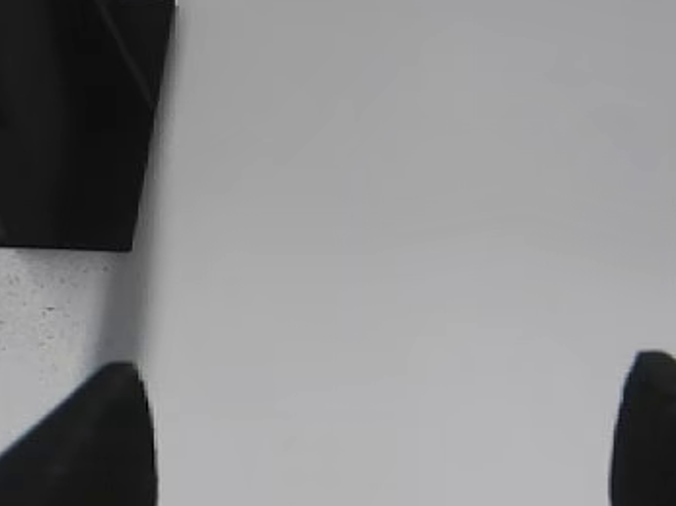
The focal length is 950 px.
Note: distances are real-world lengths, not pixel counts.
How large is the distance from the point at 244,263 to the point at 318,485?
10.2 centimetres

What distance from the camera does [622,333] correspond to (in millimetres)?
393

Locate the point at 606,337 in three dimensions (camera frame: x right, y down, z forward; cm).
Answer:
(11.2, 3.5, 39.1)

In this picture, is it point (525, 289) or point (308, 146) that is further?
point (308, 146)

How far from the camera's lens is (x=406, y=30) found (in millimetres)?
490

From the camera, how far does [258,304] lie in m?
0.394

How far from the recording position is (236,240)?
0.412 m

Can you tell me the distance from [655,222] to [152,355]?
227mm

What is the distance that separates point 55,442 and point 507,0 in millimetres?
454

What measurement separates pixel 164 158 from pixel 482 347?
166 mm

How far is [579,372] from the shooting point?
0.381 meters

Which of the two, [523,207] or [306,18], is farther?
[306,18]

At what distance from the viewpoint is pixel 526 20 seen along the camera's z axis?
1.637 ft

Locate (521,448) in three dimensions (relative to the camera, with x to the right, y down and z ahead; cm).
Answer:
(7.0, 7.5, 36.2)

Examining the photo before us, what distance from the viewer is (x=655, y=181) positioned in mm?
439

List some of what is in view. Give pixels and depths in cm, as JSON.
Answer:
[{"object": "stand", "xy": [57, 98], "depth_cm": 39.2}]

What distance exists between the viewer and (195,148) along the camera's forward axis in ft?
1.442

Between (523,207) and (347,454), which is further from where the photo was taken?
(523,207)
